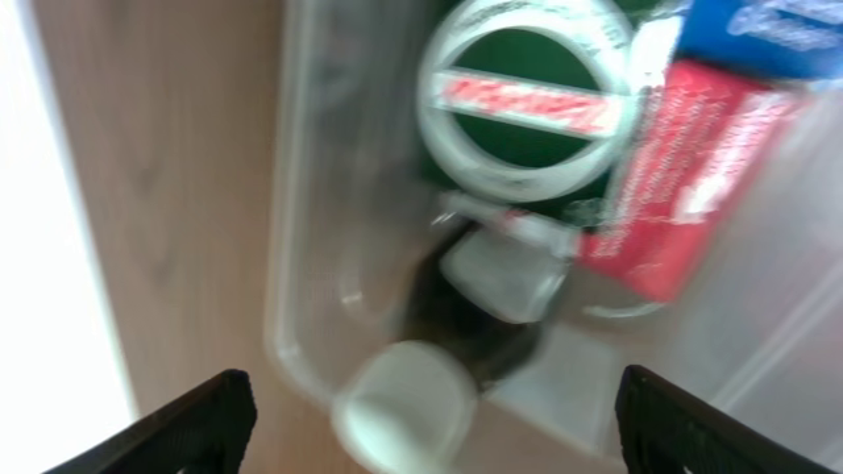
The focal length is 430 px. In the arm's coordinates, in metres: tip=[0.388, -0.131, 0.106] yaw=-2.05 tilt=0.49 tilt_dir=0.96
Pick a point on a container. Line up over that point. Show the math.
Container: at (744, 342)
Where the gripper would land: (486, 304)
Gap right in the picture ≈ 0.083 m
Gap up in the picture ≈ -0.034 m
Picture right, in the arm's axes = (cos(yaw), sin(yaw)) = (cos(-2.05), sin(-2.05)) = (-0.461, -0.887)
Picture up, in the arm's axes = (-sin(yaw), cos(yaw)) = (0.887, -0.461)
Move = gap right · picture right + gap up · picture up = 0.083 · (-0.461, -0.887) + (-0.034) · (0.887, -0.461) = (-0.068, -0.058) m
New position = tip + move = (0.388, -0.131) + (-0.068, -0.058) = (0.320, -0.189) m
Length of the move = √((-0.068)² + (-0.058)²) = 0.089 m
Lined up before the move (within 0.02 m)? 0.089 ≥ 0.02, so no
